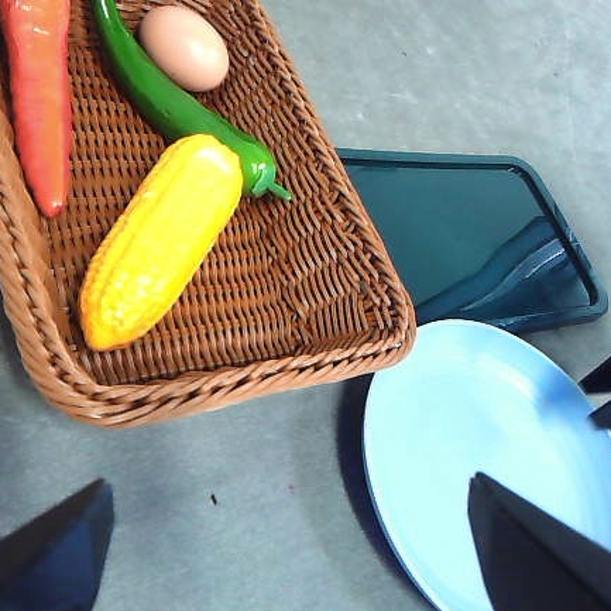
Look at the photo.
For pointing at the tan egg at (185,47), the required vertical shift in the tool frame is up.
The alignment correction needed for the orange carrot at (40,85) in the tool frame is 129 millimeters left and 77 millimeters up.
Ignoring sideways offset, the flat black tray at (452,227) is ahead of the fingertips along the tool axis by 393 millimeters.
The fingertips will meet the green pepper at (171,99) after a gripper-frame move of 73 millimeters left, 71 millimeters up and 299 millimeters forward.
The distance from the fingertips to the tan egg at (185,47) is 348 millimeters.
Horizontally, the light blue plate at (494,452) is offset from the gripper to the right.
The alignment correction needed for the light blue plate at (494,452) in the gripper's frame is 128 millimeters right and 140 millimeters down.
